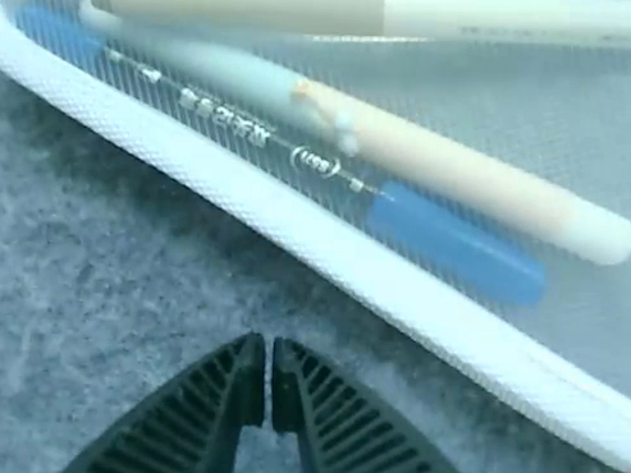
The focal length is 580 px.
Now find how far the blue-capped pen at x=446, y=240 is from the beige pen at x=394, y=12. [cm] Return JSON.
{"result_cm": 6.0}
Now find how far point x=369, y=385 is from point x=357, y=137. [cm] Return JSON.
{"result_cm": 6.0}
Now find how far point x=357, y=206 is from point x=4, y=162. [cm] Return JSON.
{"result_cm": 9.3}
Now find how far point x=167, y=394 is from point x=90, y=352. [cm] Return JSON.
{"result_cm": 4.8}
